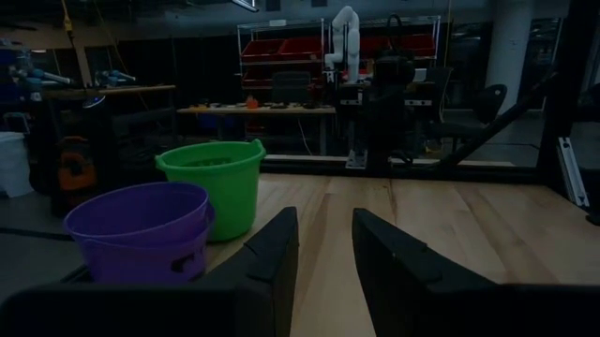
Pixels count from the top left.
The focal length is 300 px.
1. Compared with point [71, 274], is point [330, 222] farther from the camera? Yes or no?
yes
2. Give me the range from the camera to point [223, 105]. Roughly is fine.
~3.4m
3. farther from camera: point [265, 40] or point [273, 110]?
point [265, 40]
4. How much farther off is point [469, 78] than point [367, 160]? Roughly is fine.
~3.8m
